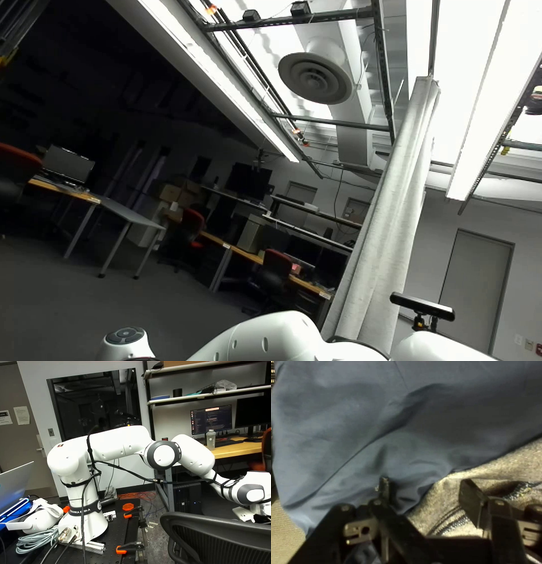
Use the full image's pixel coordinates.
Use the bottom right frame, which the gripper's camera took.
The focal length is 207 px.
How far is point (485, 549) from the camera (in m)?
0.087
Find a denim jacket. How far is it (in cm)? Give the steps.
Location: (338, 422)
Edge pixels: (272, 448), (510, 448)
Size in pixels = 510 - 272 = 238 px
Real size: about 17.1 cm
Depth = focal length * real size / size in pixels = 207 * 17.1 / 238 = 14.9 cm
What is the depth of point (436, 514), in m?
0.147
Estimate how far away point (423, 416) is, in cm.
14.6
